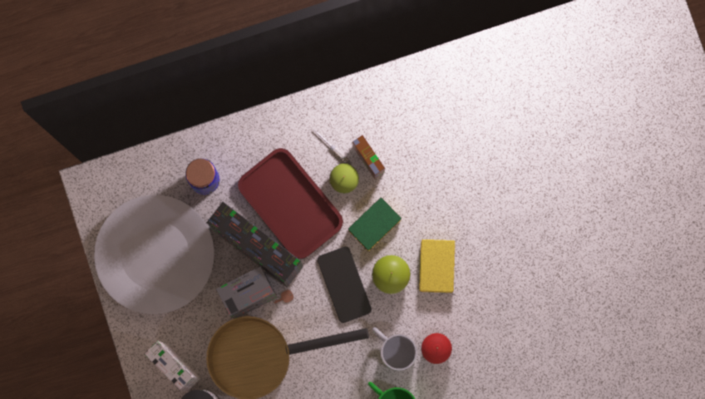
What depth would a depth sensor at the camera report for the plate near [154, 254], in m?

3.87 metres.

If you measured straight from the spot at pixel [427, 351] to the plate near [154, 254] with a ruler, what would you get, in m?

0.61 metres.

Quick one: depth of the phone near [344, 284], in m?

3.86 metres.

